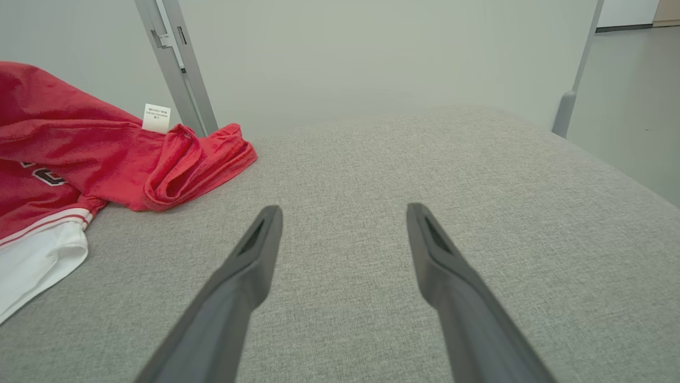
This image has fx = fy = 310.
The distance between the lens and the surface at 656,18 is 2793 mm.
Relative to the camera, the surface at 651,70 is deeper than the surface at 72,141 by 1731 mm.
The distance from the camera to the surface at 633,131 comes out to 1440 mm.
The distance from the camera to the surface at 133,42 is 626 mm.
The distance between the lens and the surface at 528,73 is 801 mm.
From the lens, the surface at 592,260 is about 225 mm away.
